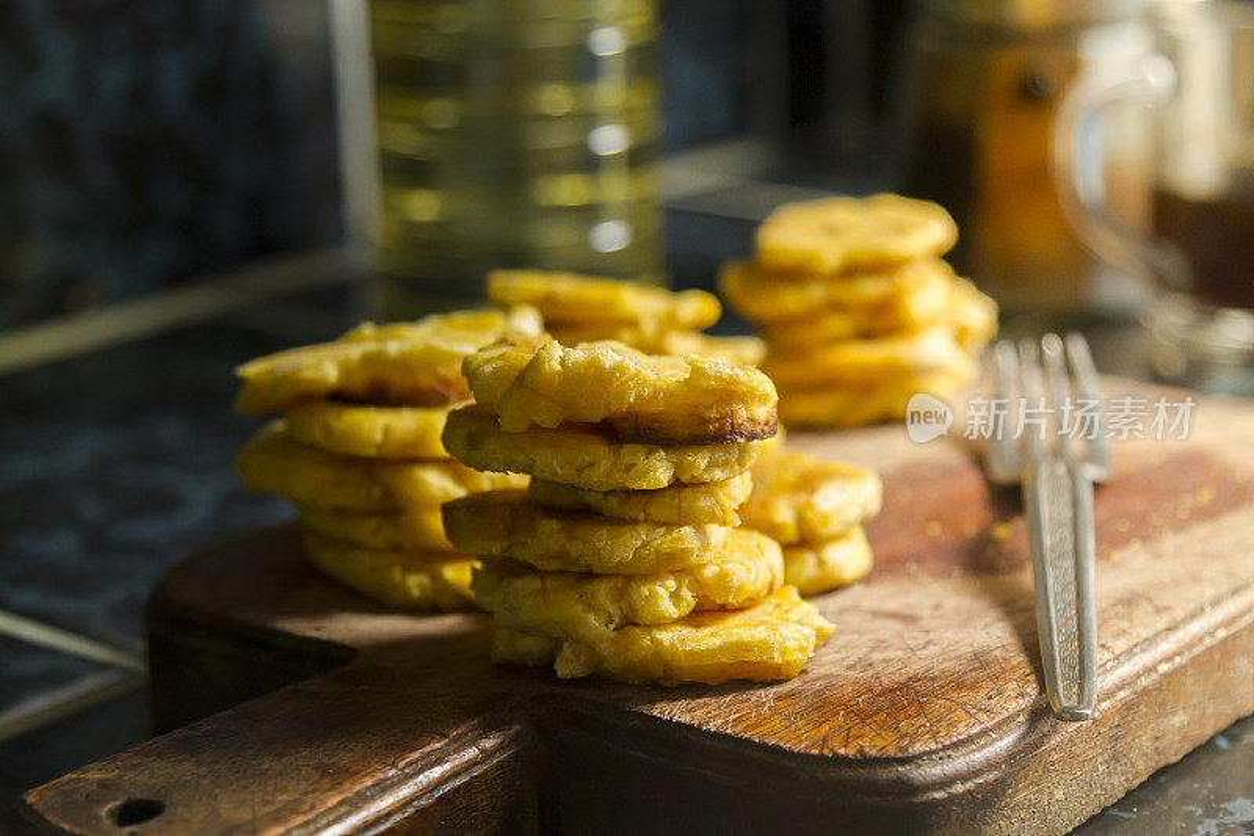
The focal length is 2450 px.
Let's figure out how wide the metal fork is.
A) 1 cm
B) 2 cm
B

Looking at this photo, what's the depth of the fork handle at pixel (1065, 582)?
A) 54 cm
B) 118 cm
A

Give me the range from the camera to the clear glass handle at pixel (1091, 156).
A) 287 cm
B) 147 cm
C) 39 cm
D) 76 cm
D

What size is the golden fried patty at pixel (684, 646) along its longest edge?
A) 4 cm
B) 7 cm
B

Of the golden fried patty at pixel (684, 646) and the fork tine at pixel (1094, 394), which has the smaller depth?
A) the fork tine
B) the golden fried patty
B

